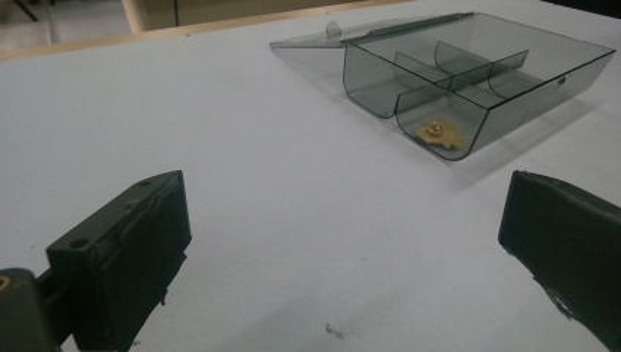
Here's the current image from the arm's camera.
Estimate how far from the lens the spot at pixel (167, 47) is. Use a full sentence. Looking through the camera, the spot at pixel (167, 47) is about 13.6 in away.
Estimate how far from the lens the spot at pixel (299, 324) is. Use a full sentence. Looking through the camera, the spot at pixel (299, 324) is about 5.0 in away.
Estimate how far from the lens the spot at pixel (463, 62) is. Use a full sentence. Looking through the camera, the spot at pixel (463, 62) is about 12.5 in away.
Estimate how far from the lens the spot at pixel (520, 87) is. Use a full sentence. Looking through the camera, the spot at pixel (520, 87) is about 12.0 in away.
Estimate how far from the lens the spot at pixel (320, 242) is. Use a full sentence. Looking through the camera, the spot at pixel (320, 242) is about 6.3 in away.
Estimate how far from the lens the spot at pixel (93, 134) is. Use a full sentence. Looking through the camera, the spot at pixel (93, 134) is about 8.7 in away.
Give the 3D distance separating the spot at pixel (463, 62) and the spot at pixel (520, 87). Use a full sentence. The real-world distance between the spot at pixel (463, 62) and the spot at pixel (520, 87) is approximately 2.3 in.
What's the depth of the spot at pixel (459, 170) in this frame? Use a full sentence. The distance between the camera and the spot at pixel (459, 170) comes out to 8.2 in.
